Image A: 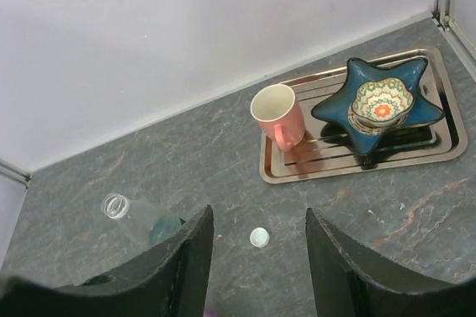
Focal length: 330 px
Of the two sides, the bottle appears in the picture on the left.
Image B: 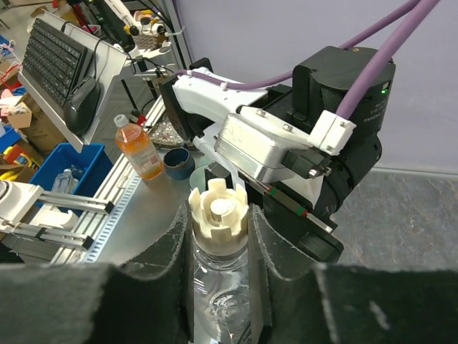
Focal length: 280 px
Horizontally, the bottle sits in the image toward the left.
